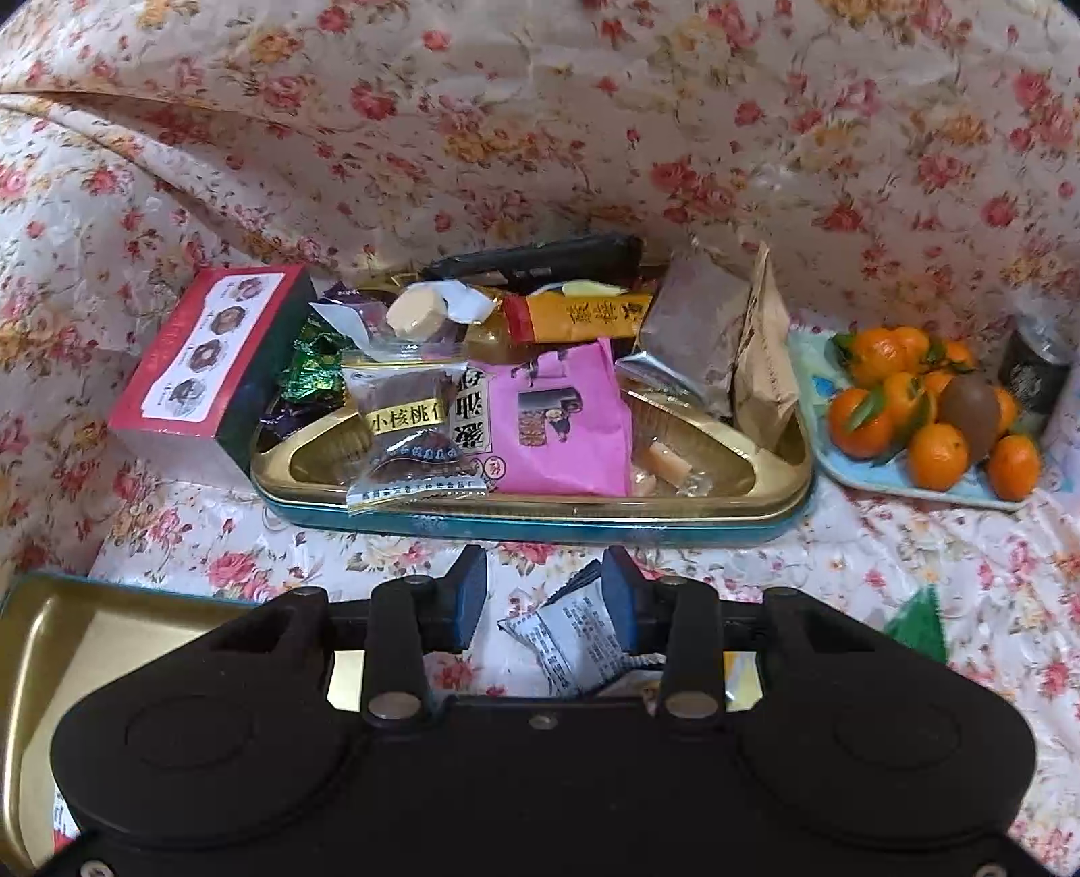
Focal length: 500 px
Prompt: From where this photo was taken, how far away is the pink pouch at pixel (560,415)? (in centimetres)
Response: Looks like 23.4 cm.

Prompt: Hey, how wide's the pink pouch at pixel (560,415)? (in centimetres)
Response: roughly 6.5 cm

